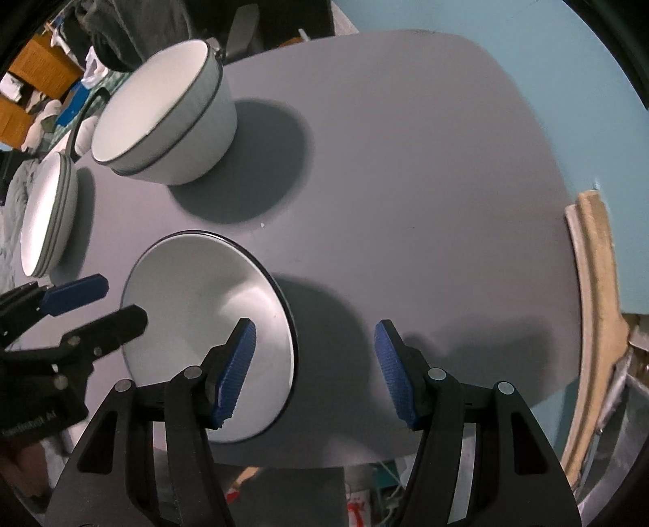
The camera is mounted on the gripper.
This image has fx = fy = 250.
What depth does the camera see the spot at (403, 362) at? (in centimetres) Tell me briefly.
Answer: Looks like 8.1 centimetres.
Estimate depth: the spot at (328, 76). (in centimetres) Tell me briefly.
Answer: 17.3 centimetres, roughly.
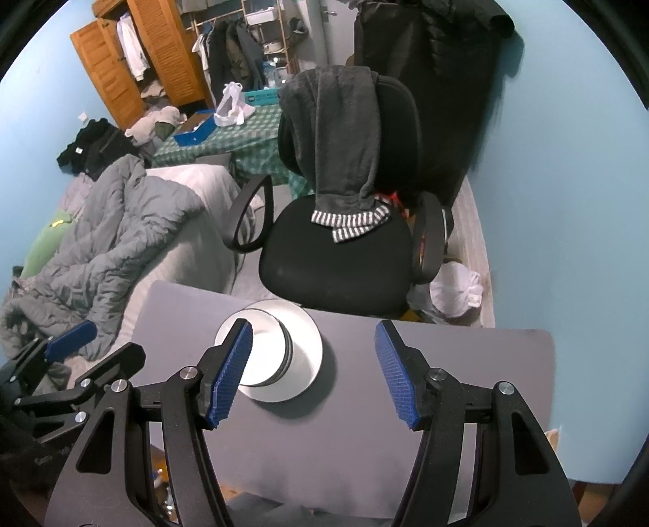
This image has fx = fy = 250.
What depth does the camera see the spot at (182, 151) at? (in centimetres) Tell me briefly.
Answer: Looks like 138.1 centimetres.
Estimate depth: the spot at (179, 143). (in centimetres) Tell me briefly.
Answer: 138.1 centimetres, roughly.
